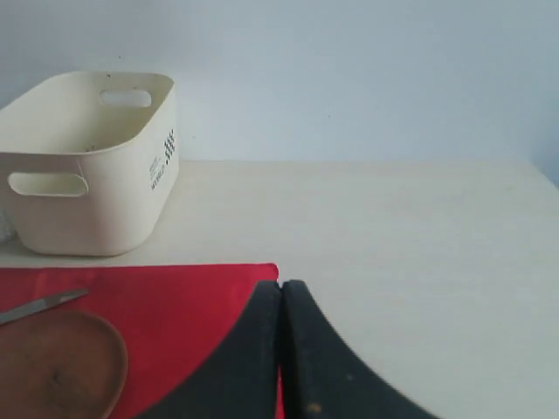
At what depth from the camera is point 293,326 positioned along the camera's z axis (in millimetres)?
91

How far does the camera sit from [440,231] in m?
0.558

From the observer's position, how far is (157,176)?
528 mm

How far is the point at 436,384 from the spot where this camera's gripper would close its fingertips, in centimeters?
32.5

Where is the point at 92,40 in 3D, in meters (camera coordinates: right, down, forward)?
(-0.255, -0.208, 0.597)

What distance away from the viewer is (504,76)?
61.9 centimetres

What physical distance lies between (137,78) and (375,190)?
0.381m

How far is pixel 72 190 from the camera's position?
46.1 cm

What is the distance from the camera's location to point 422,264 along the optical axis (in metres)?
0.506

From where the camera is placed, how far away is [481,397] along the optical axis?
1.221 ft

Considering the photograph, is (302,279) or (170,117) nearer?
(302,279)

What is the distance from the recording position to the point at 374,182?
2.151ft

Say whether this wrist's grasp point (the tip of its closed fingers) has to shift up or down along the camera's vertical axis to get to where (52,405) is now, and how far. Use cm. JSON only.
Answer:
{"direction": "down", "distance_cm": 13.9}

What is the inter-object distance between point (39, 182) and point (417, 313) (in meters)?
0.417

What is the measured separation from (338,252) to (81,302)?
0.286 m

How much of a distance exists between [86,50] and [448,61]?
0.504 metres

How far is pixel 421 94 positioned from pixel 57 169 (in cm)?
49.1

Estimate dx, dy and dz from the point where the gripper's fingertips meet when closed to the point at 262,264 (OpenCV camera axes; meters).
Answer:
(-0.018, 0.046, 0.353)

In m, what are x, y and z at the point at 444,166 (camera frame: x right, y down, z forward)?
(0.268, -0.042, 0.696)

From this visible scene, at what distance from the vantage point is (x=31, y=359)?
0.384 metres

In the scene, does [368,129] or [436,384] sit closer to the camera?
[436,384]

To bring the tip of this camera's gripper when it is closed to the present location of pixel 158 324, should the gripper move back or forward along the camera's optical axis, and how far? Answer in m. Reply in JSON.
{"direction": "forward", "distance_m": 0.300}

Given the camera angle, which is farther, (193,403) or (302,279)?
(302,279)

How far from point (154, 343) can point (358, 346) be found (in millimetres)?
192

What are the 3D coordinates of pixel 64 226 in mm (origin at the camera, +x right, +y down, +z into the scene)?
(-235, 38, 478)

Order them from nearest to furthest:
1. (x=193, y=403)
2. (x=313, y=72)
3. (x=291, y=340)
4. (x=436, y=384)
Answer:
(x=193, y=403), (x=291, y=340), (x=436, y=384), (x=313, y=72)

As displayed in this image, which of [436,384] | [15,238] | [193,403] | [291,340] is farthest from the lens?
[15,238]
